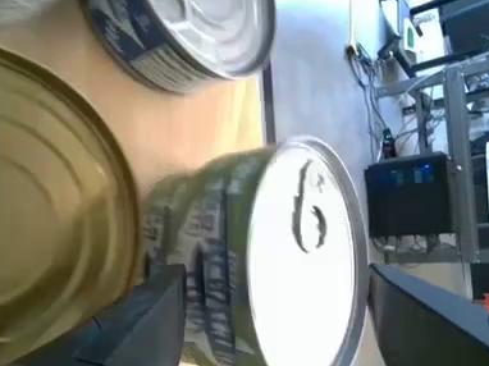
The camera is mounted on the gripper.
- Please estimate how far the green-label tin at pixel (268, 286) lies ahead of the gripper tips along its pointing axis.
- 0.3 inches.
